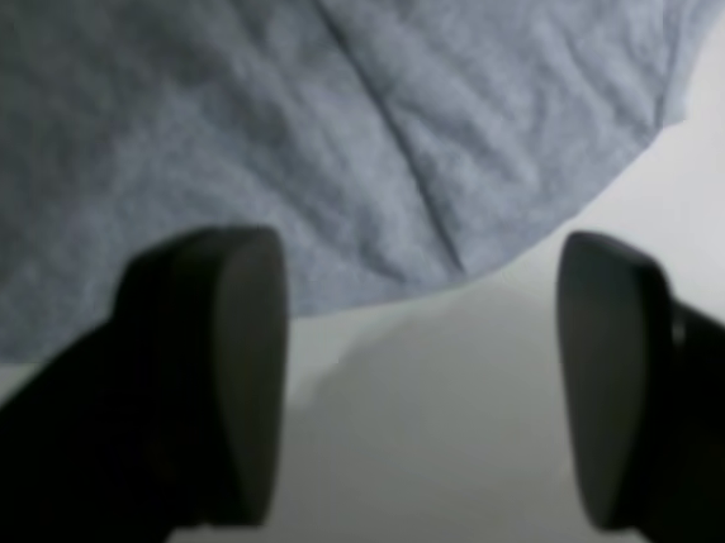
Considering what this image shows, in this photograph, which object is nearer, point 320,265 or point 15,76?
point 15,76

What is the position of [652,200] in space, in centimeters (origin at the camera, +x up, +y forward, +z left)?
(3.9, 37.9, -16.2)

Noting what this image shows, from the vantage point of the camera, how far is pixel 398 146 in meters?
0.255

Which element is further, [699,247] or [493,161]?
[699,247]

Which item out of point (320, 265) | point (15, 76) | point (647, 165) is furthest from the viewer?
point (647, 165)

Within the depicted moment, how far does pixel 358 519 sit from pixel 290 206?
0.137 m

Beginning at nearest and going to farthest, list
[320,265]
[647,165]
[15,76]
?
1. [15,76]
2. [320,265]
3. [647,165]

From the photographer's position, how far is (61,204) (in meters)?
0.187

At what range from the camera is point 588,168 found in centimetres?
32.5

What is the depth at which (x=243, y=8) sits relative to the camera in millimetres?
207

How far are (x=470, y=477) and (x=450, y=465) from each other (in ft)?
0.064

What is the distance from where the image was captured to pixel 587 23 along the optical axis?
0.303m

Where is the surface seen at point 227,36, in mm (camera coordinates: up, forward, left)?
(65, 206, 37)

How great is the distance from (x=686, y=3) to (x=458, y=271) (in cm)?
19.4

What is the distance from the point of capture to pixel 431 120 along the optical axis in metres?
0.258

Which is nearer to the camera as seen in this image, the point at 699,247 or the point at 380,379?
the point at 380,379

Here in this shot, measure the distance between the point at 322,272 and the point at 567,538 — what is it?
266 mm

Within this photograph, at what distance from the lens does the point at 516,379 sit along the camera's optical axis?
1.102 ft

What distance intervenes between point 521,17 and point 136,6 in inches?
6.01

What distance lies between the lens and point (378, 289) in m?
0.263

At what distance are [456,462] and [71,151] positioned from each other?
0.215 meters

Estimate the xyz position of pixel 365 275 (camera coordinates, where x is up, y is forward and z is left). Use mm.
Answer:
(-2, 258, -2)

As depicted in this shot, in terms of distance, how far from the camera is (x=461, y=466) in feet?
1.056
